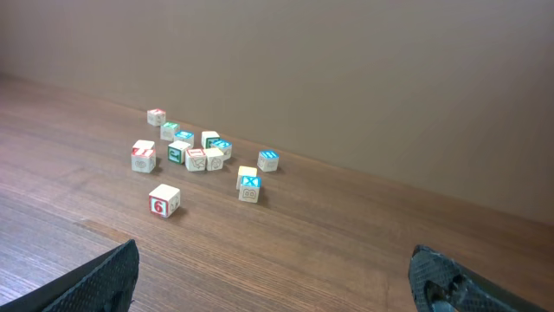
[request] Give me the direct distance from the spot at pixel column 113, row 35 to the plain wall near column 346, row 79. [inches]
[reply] 22.1 in.
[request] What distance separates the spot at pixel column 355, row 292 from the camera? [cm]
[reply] 32.1 cm.
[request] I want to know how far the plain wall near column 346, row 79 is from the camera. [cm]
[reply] 56.6 cm.
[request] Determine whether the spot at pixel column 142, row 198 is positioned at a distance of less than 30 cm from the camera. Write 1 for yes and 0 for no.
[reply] 0
